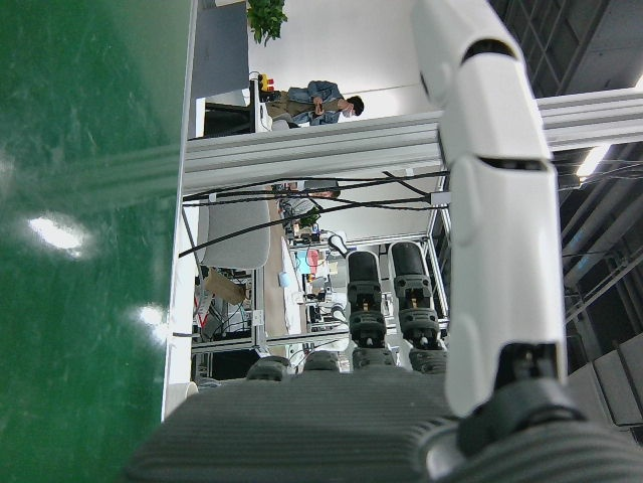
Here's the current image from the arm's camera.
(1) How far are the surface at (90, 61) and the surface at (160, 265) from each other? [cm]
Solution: 12.3
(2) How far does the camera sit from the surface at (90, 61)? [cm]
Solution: 23.2
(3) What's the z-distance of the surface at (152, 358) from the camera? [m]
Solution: 0.266
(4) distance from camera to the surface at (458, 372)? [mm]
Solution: 74
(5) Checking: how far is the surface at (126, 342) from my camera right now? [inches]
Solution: 9.3
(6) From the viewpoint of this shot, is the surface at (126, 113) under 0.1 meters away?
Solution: No
